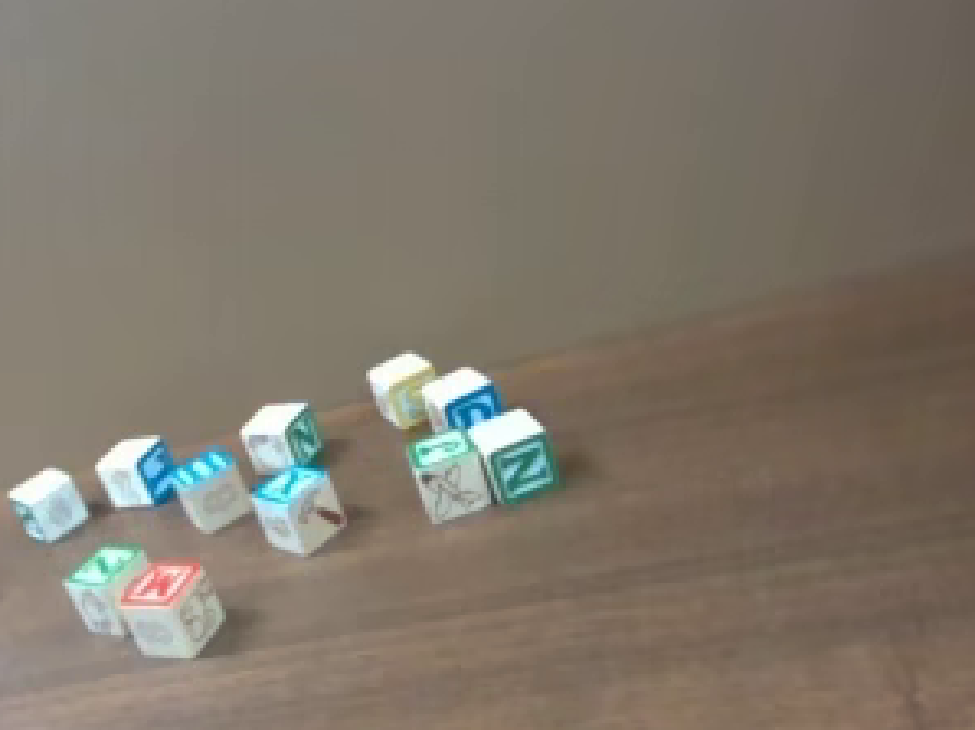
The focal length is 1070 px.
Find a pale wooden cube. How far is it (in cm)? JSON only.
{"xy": [171, 607], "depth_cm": 45.2}
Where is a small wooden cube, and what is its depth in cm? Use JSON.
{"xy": [446, 469], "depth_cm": 48.5}
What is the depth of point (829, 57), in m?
0.530
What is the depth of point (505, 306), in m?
0.614
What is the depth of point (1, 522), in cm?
66.8
